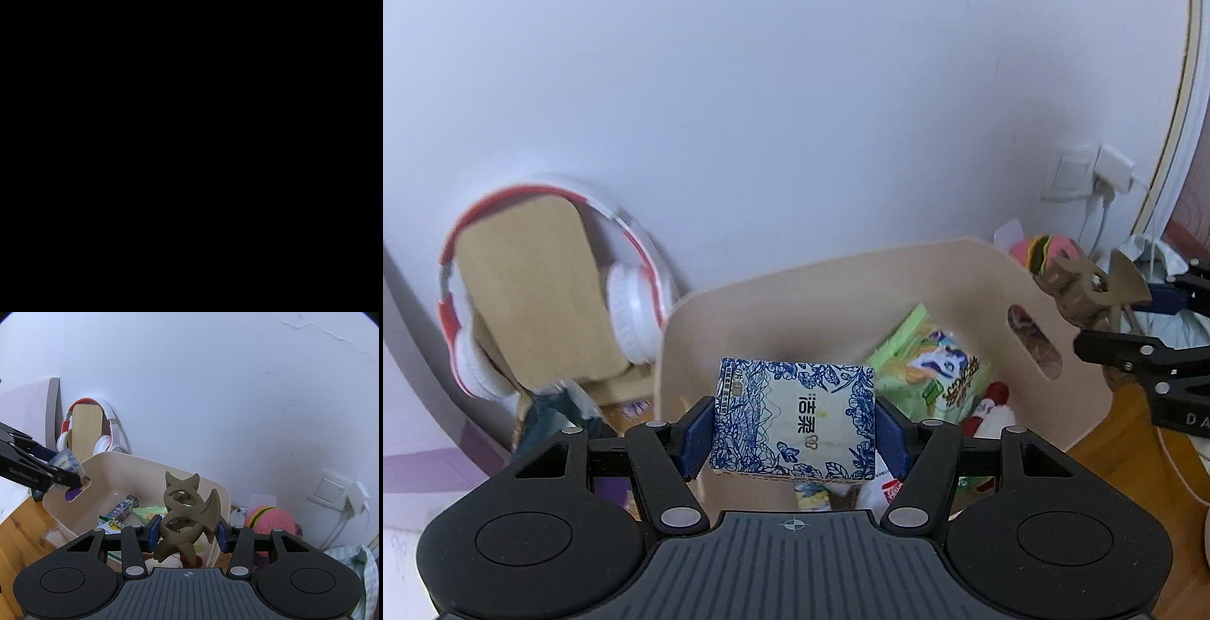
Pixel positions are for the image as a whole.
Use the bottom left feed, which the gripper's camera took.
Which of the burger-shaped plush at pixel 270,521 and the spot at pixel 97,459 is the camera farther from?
The spot at pixel 97,459.
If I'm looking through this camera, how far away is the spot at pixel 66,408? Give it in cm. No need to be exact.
42 centimetres.
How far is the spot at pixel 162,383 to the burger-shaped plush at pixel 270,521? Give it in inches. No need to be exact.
13 inches.
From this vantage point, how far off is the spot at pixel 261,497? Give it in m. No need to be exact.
0.34 metres.
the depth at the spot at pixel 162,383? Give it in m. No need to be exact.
0.32 metres.
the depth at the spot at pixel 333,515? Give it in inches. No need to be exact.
13 inches.
